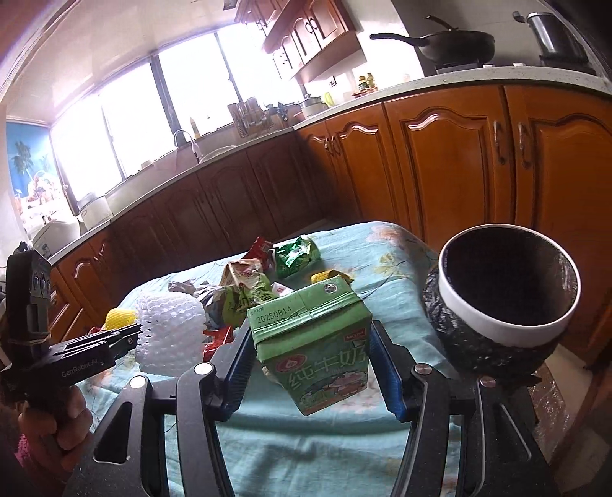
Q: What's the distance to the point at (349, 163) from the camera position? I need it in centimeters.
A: Approx. 110.4 cm.
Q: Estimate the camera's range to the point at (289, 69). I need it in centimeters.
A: Approx. 148.0 cm.
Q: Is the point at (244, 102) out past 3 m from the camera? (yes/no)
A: No.
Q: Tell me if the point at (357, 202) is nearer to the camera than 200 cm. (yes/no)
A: Yes.
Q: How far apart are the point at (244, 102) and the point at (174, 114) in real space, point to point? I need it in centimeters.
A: Approx. 71.3 cm.
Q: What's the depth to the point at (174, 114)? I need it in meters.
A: Approx. 1.582 m.
